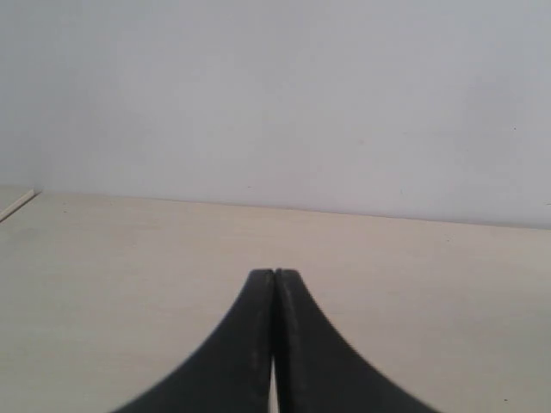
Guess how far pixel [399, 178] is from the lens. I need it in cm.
69.5 centimeters
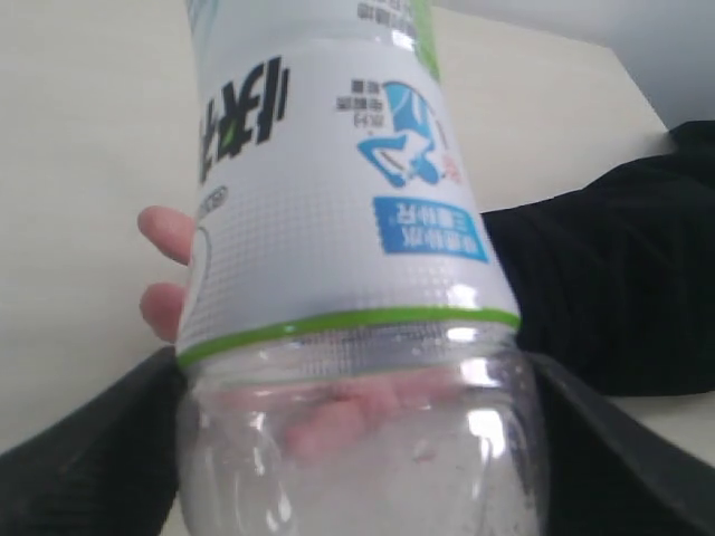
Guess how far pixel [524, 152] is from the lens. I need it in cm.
46.3 centimeters
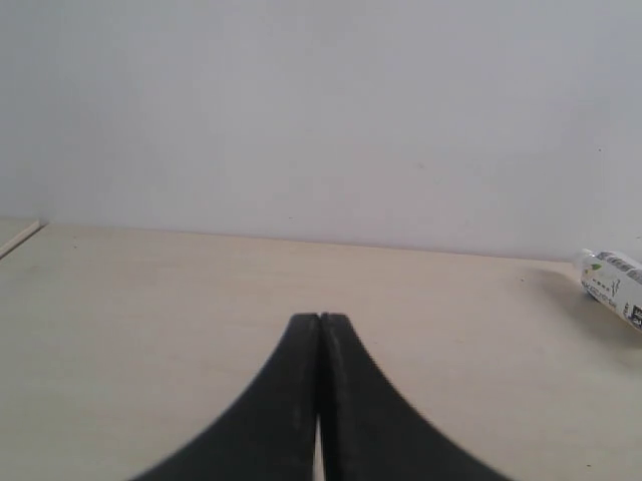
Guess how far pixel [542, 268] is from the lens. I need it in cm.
69.9 centimeters
